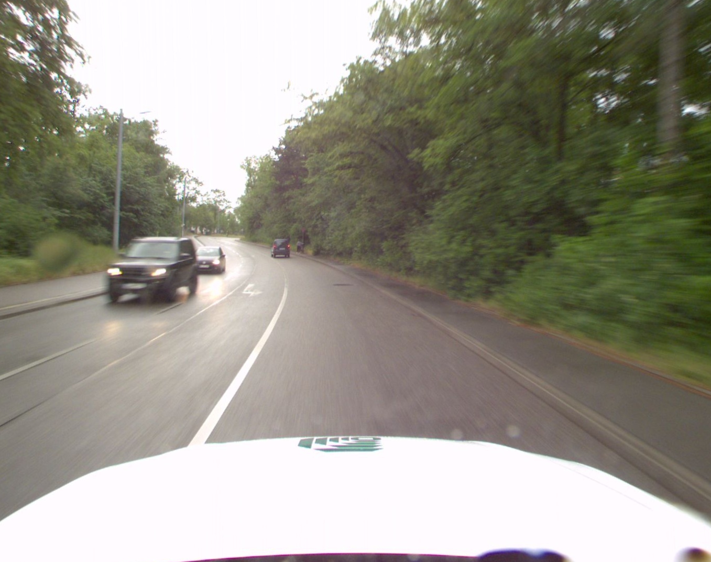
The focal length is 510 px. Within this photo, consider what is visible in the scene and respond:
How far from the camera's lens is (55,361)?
6848 millimetres

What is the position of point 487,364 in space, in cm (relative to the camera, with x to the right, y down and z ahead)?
(168, 104, 673)

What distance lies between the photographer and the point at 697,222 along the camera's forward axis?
8.06 metres

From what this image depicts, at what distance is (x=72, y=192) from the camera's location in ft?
104

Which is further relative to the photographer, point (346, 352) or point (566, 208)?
point (566, 208)

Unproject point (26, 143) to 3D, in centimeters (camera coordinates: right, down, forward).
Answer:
(-1547, -637, 2273)

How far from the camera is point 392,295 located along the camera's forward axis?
15036 millimetres

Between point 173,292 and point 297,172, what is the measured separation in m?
51.0

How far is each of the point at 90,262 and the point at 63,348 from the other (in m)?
17.4

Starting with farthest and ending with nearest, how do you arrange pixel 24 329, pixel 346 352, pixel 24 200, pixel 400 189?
pixel 24 200 → pixel 400 189 → pixel 24 329 → pixel 346 352

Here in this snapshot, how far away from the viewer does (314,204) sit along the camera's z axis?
45.1m

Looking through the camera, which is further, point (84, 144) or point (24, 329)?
point (84, 144)

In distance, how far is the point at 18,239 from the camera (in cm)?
1916

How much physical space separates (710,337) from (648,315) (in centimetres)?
80

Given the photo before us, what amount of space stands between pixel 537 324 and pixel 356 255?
24.4 meters

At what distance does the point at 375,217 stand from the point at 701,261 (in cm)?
2159

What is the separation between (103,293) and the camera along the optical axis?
53.5ft

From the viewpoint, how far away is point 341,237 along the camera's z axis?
120 ft

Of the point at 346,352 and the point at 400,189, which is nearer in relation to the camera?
the point at 346,352

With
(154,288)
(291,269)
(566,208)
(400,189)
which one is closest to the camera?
(566,208)

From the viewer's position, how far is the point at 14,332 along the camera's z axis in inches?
366

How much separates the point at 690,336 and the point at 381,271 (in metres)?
18.9

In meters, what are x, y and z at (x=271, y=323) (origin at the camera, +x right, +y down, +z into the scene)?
(-1.75, 0.84, 10.41)
